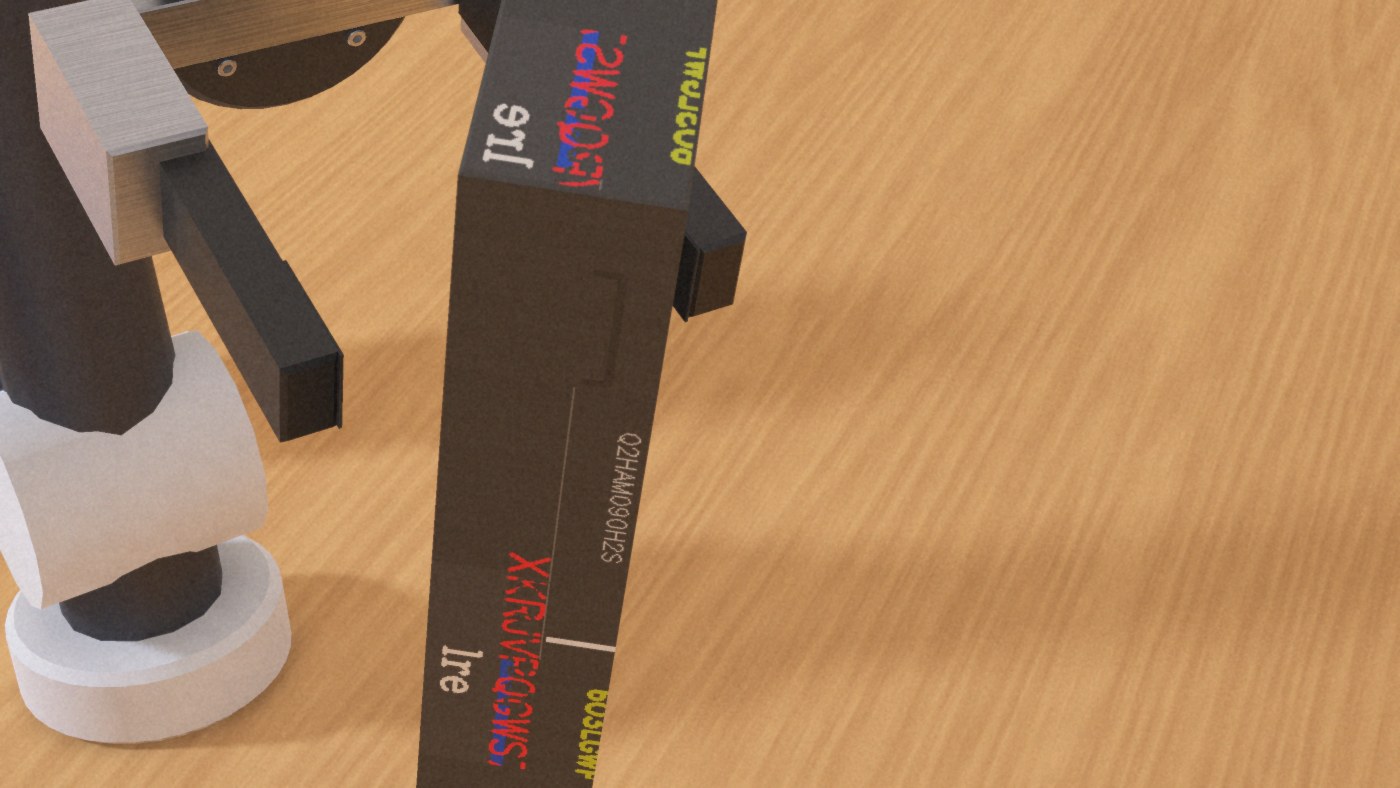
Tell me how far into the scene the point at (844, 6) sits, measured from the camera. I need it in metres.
roughly 1.479 metres
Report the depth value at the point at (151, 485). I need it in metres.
roughly 0.835 metres
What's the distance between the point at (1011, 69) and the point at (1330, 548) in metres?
roughly 0.513 metres
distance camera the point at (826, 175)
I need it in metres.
roughly 1.267 metres
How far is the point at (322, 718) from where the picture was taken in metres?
roughly 0.882 metres
